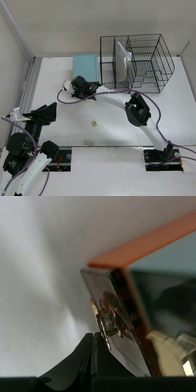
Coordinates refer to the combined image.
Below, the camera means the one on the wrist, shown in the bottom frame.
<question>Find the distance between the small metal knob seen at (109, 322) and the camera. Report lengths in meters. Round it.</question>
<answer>0.16 m.</answer>
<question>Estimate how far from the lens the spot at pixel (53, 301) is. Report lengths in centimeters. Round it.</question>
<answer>18 cm.</answer>
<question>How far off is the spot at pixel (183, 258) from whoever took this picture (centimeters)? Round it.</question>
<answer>9 cm.</answer>
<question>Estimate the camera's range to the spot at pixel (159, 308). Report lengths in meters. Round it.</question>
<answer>0.11 m.</answer>
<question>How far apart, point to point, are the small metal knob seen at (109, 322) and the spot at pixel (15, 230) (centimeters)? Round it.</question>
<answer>10 cm.</answer>
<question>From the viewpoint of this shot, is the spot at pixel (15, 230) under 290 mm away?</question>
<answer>Yes.</answer>
